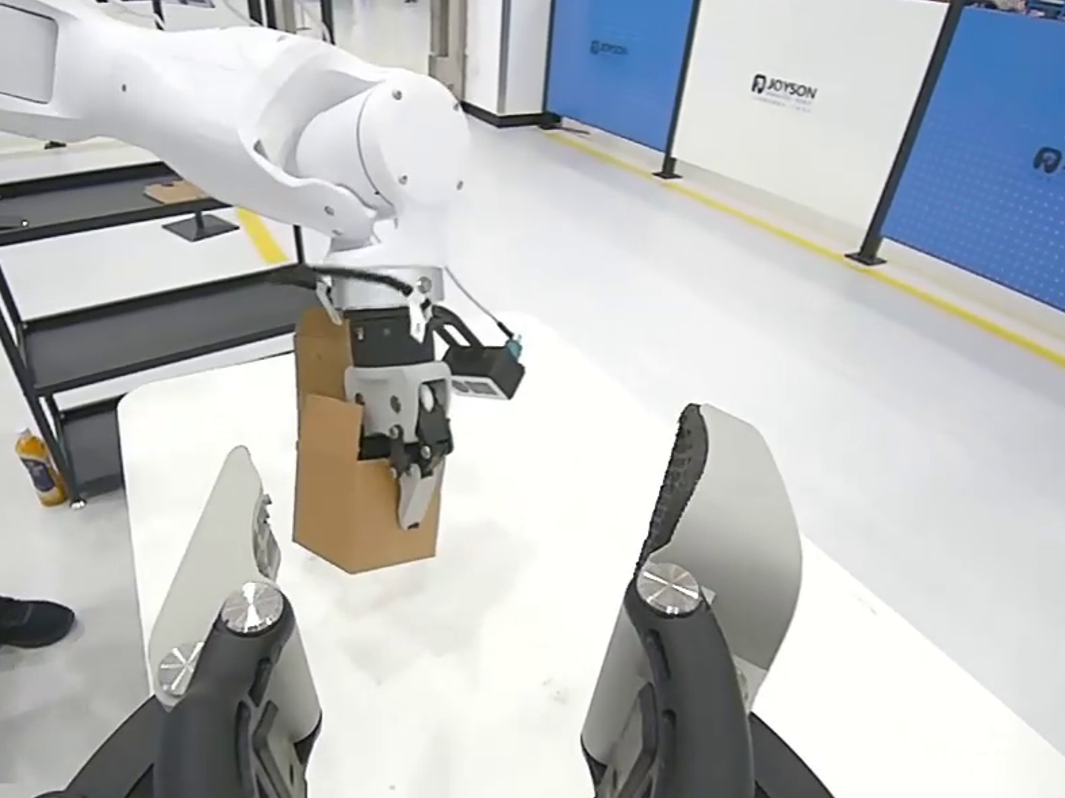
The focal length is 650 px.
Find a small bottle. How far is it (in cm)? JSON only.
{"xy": [42, 463], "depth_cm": 150.3}
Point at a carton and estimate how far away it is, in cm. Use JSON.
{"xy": [336, 511], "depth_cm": 49.8}
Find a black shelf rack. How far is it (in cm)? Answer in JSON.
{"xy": [140, 342], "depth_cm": 148.5}
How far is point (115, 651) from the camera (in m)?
1.24
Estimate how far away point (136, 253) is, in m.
2.62
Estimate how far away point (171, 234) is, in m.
2.74
